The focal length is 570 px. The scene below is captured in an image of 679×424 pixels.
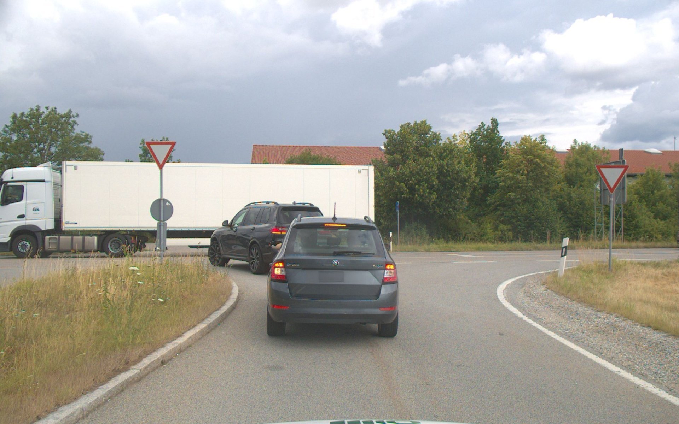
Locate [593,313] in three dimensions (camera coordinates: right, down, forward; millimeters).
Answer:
(3951, 1594, 9065)

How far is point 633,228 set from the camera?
4033 centimetres

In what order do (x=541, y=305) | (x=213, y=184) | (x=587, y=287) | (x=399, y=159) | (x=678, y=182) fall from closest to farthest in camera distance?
(x=541, y=305) → (x=587, y=287) → (x=213, y=184) → (x=399, y=159) → (x=678, y=182)

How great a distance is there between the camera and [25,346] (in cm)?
563

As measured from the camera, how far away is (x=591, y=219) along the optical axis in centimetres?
3922

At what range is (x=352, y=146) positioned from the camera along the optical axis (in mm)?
68422

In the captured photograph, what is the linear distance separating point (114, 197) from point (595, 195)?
32120 millimetres

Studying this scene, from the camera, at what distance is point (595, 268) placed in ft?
48.4

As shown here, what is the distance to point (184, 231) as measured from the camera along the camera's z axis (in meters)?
25.7

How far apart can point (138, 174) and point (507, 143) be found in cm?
3178

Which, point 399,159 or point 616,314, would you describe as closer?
point 616,314

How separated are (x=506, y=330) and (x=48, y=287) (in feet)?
24.0

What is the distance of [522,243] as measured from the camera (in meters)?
31.9

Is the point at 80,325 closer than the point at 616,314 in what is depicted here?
Yes

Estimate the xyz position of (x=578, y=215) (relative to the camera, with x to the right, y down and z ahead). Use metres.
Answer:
(16.25, 0.44, 39.71)

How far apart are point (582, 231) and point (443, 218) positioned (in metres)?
9.58

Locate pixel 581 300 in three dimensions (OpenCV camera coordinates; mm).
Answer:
(4295, 1598, 10358)

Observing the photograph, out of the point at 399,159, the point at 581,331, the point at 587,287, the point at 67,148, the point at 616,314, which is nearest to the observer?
the point at 581,331

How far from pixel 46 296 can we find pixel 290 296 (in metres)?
4.93

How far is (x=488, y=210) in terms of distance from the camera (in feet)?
141

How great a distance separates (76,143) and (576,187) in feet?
118

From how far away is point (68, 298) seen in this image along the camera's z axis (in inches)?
341

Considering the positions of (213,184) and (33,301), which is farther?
(213,184)
